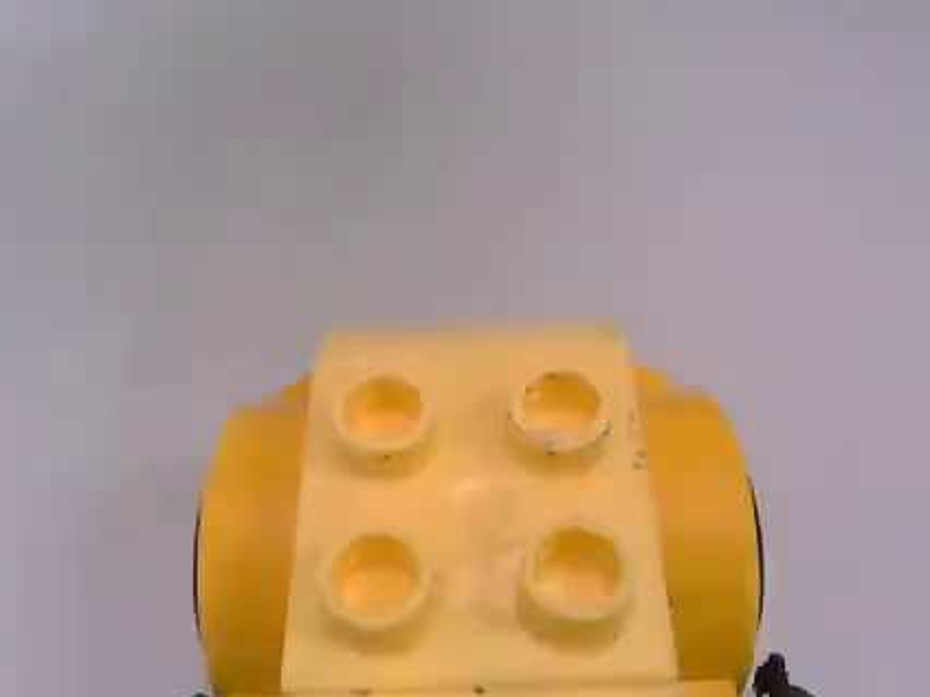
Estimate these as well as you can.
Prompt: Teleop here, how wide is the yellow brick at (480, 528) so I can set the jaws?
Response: About 2.9 centimetres

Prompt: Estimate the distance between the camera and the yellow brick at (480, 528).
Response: About 6.9 centimetres

